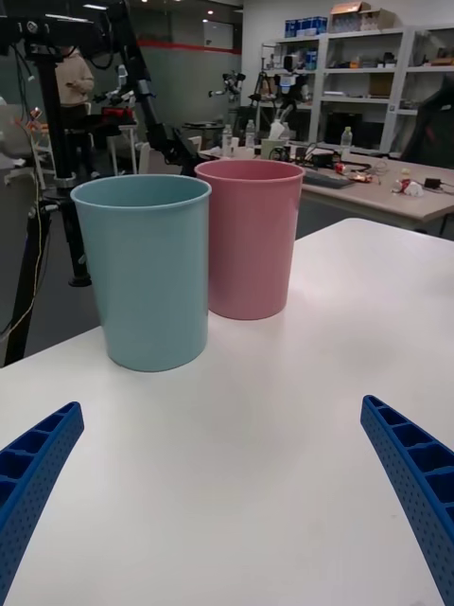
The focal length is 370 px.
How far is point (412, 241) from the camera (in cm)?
90.7
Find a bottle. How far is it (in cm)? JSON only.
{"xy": [251, 129], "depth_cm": 282.9}
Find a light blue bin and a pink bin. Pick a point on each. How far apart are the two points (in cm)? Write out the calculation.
Light blue bin: pixel (147, 256), depth ≈ 40.3 cm
Pink bin: pixel (253, 218), depth ≈ 51.1 cm
Gap in the image plane ≈ 14.0 cm
Depth gap = 51.1 − 40.3 = 10.8 cm
Total distance = √(gap in the image plane² + depth gap²) = √(14.0² + 10.8²) = 17.7 cm
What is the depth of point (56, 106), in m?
0.72
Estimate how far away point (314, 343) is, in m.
0.55
